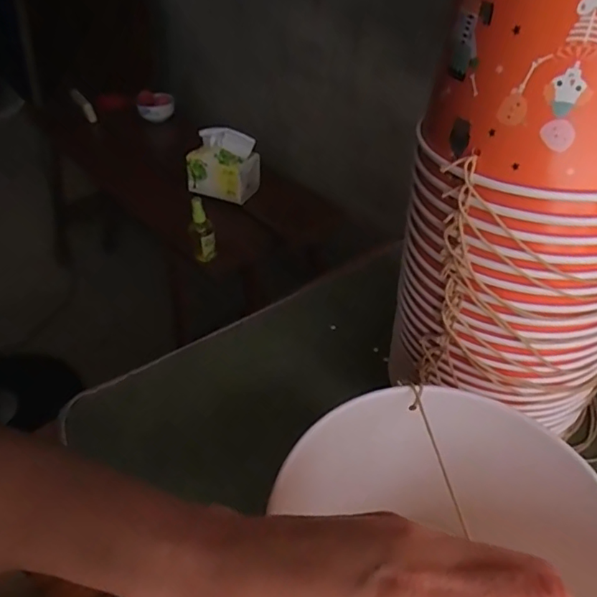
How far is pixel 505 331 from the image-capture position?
1.093 feet

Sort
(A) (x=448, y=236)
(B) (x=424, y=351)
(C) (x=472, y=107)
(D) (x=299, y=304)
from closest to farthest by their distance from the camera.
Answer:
(C) (x=472, y=107), (A) (x=448, y=236), (B) (x=424, y=351), (D) (x=299, y=304)

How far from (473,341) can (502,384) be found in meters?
0.043

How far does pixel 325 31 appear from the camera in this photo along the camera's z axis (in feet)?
3.896

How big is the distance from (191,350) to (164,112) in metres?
1.115

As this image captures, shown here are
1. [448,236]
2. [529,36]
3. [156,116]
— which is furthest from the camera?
[156,116]

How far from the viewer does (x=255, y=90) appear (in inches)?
57.34

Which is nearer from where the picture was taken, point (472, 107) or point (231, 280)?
point (472, 107)

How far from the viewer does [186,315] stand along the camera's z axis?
1130mm

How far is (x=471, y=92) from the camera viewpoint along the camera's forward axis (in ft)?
0.915

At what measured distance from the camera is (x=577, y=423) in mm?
431

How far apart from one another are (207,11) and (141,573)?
4.865 feet

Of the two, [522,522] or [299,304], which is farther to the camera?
[299,304]

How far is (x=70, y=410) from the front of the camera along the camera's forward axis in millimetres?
451

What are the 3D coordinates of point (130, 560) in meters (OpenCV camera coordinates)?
(-0.063, 0.098, 0.194)

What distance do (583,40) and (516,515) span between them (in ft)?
0.750

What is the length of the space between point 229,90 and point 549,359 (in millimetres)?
1346

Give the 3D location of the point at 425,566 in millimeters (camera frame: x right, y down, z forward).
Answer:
(41, 86, 166)

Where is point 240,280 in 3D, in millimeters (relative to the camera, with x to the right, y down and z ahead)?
(-122, -37, 1100)

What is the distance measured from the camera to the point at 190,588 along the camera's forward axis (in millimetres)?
181

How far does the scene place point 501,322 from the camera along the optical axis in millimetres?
329

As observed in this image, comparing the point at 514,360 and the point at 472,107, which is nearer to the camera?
the point at 472,107

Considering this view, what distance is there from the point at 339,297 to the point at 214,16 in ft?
3.762
